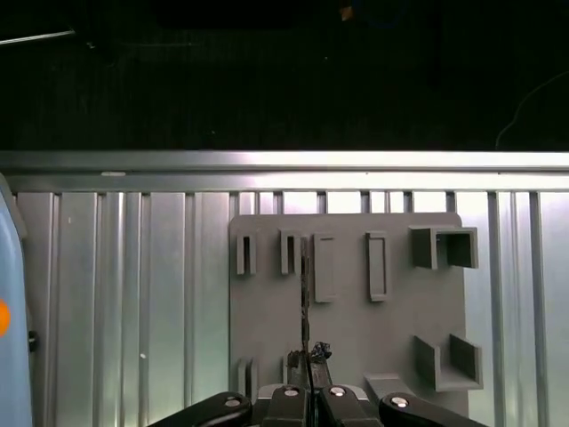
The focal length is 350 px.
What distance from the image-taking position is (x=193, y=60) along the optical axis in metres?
1.12

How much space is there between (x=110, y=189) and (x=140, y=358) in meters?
0.15

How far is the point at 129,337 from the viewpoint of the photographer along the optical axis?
30.8 cm

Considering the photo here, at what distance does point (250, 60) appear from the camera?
3.703ft

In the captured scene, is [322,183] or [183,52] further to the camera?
[183,52]

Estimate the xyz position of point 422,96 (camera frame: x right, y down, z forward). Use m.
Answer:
(0.454, -0.397, 1.141)

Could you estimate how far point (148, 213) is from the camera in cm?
31.6

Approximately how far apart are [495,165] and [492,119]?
100.3 cm

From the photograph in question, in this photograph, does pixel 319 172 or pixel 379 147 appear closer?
pixel 319 172

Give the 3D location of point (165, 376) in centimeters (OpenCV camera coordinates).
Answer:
(-10.3, 13.9, 30.8)

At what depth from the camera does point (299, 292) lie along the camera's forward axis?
1.010 ft

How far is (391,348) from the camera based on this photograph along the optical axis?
307 millimetres

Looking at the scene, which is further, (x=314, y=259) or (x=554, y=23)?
(x=554, y=23)

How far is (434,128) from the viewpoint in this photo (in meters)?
1.14

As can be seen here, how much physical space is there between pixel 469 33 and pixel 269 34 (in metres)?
0.67

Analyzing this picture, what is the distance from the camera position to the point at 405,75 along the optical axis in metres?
1.14

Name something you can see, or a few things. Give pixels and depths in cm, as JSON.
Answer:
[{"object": "ribbed metal table", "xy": [134, 285], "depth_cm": 31.0}, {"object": "grey fixture plate", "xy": [356, 330], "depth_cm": 30.8}]

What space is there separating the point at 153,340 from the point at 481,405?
299 mm
